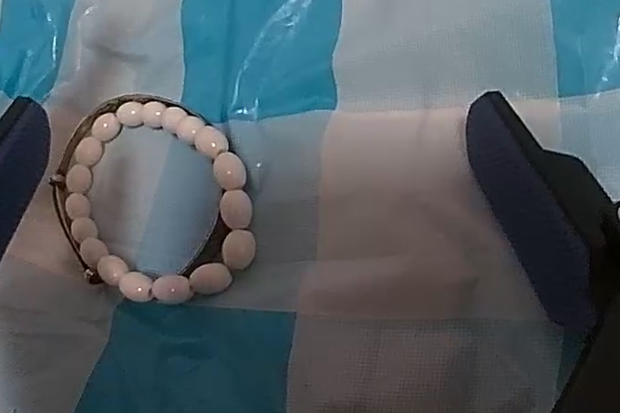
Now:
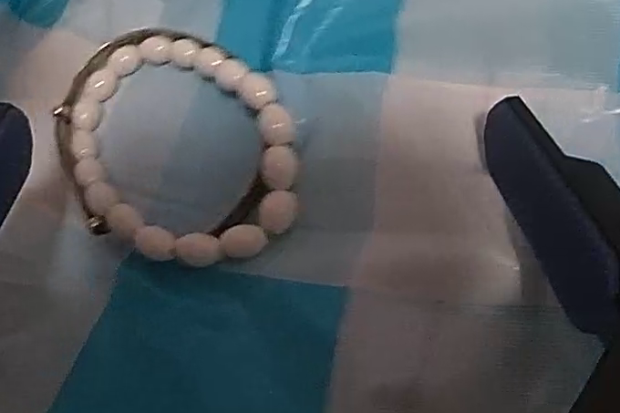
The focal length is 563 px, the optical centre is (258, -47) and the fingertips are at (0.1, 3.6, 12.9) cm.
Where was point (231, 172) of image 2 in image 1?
[196, 218]
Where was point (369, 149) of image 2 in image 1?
[312, 185]
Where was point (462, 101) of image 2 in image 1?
[401, 127]
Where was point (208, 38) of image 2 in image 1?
[172, 99]
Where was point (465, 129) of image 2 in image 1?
[405, 154]
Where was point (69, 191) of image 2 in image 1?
[67, 248]
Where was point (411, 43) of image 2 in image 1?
[350, 78]
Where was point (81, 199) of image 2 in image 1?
[77, 254]
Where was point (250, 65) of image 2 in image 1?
[206, 119]
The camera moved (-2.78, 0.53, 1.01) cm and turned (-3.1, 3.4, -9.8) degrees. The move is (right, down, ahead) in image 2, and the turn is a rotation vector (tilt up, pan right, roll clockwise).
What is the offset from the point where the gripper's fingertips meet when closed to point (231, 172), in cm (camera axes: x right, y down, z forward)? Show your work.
Same point in image 1: (196, 218)
Lens distortion: too large to triangulate
Depth: about 12.6 cm
Right of the camera: about -0.7 cm
Down from the camera: about 5.2 cm
From the fingertips = (right, down, depth) - fingertips = (-0.7, 5.2, 12.6) - (0.1, 3.6, 12.9) = (-0.8, 1.6, -0.3) cm
If I closed now, would that point be between the fingertips? maybe
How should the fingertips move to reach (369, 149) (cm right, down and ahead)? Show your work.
Same point in image 1: (312, 185)
Lens distortion: noticeable, but triangulation still works here
Corrected for the turn = (312, 185) rotated by (3.1, -3.4, 9.8) degrees = (241, 153)
Parallax in x = 241 - 369 = -128 px
Pixels from centre = 241 - 258 = -17 px
Depth = (focal length * move right - pixels from centre * move ahead) / parallax = (563 * (-2.78) - (-17) * 1.01) / (-128) = (-1565.14 - (-17.17)) / (-128) = -1547.97 / (-128) = 12.1 cm
Right of the camera: about 2.5 cm
Down from the camera: about 4.5 cm
From the fingertips = (right, down, depth) - fingertips = (2.5, 4.5, 12.1) - (0.1, 3.6, 12.9) = (2.4, 0.9, -0.8) cm
If I closed now, would that point be between the fingertips? maybe
